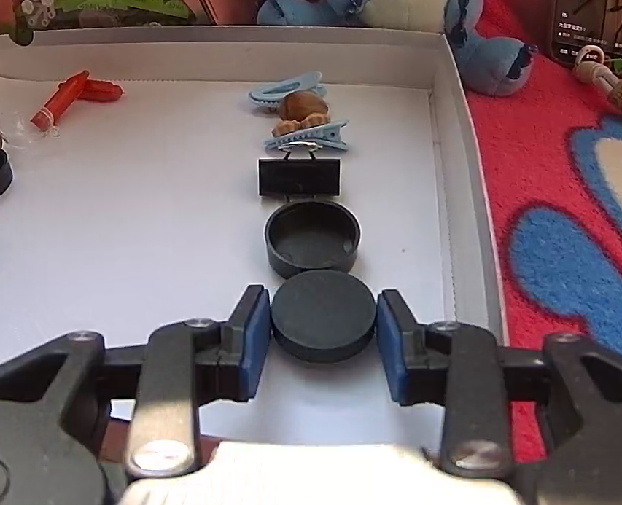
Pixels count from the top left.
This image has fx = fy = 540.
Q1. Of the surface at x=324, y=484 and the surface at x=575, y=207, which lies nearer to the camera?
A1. surface at x=324, y=484

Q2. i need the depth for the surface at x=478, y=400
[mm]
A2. 73

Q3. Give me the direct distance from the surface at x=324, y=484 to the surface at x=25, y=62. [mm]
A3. 338

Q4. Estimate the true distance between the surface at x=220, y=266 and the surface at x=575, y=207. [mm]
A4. 148

